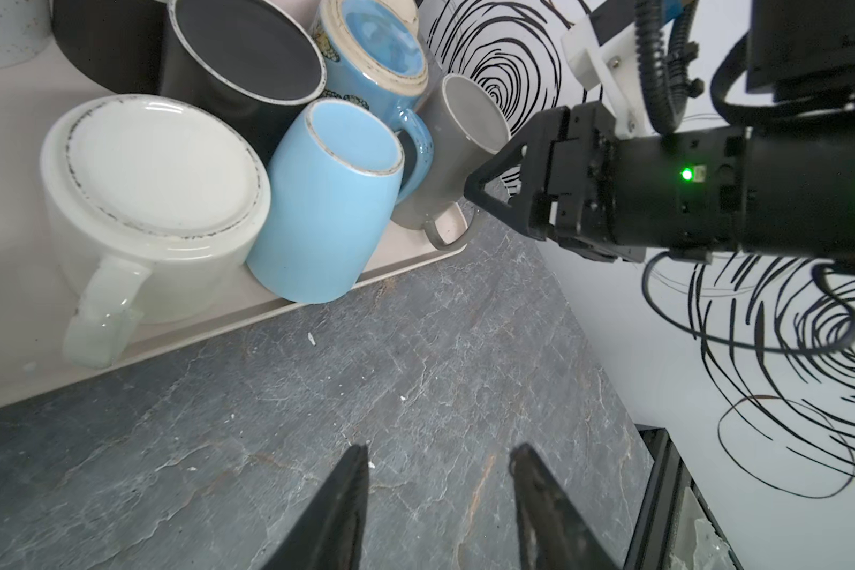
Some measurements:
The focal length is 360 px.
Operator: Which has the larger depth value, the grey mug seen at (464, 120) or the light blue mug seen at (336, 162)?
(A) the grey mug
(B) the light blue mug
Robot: (A)
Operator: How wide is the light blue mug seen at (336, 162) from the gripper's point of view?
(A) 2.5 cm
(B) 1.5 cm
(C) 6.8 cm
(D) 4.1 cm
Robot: (C)
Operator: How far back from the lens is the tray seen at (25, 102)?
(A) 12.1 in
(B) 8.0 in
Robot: (B)
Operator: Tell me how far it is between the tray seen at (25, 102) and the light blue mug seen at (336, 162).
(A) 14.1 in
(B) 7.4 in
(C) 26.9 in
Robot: (B)
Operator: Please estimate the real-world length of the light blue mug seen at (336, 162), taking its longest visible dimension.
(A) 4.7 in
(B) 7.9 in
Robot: (A)
